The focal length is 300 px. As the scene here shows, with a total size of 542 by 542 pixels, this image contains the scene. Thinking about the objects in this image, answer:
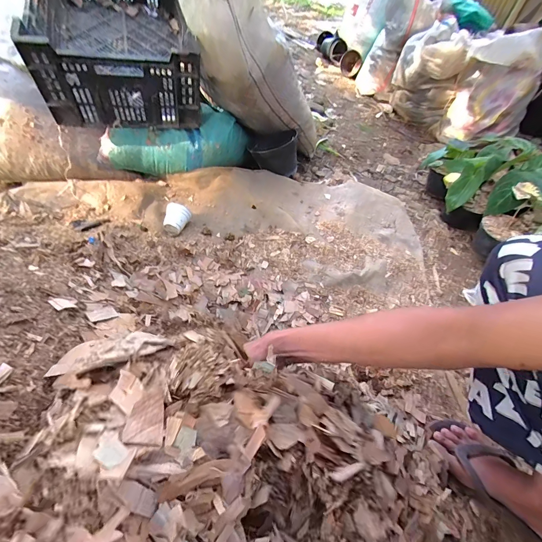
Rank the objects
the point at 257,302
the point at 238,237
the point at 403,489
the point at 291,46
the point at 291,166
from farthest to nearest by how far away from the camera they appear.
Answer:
the point at 291,46
the point at 291,166
the point at 238,237
the point at 257,302
the point at 403,489

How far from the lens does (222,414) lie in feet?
1.048

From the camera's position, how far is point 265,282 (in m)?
0.793

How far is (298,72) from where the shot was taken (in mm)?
1674

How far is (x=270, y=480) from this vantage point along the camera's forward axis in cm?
36.6

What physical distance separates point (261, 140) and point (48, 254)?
2.470 ft

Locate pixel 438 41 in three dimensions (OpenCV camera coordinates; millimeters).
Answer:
(682, -933, 1204)

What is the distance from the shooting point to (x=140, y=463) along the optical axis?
28.1 cm

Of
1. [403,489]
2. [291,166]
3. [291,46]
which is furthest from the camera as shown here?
[291,46]

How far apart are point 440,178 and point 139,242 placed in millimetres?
1039

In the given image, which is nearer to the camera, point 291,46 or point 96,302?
point 96,302

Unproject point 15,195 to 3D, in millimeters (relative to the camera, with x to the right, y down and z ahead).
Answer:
(-784, -232, 910)

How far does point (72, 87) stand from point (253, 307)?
2.357ft

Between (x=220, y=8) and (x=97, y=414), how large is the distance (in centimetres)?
80.2

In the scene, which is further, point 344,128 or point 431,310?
point 344,128

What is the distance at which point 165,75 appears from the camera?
0.770 meters

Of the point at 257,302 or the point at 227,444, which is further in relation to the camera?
the point at 257,302

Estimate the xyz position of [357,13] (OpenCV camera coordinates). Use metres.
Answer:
(0.508, -1.516, 1.746)

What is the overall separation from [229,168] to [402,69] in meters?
0.959

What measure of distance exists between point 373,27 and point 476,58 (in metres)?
0.822

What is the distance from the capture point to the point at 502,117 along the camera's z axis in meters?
1.182

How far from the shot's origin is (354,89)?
5.206 ft

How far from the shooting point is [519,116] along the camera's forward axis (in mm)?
1209
